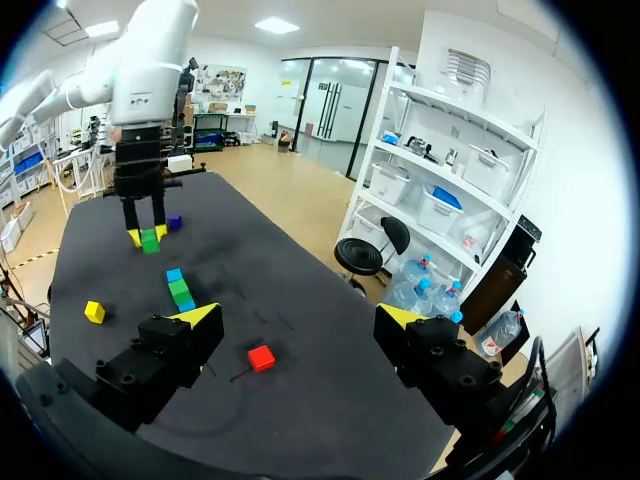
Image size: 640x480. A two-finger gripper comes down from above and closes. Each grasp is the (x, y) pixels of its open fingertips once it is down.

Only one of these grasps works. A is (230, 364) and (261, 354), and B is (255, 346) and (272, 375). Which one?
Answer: B

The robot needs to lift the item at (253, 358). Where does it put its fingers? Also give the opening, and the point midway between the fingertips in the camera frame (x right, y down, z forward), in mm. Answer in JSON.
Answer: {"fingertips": [[245, 367], [275, 355]], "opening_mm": 54, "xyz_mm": [-71, 201, 281]}

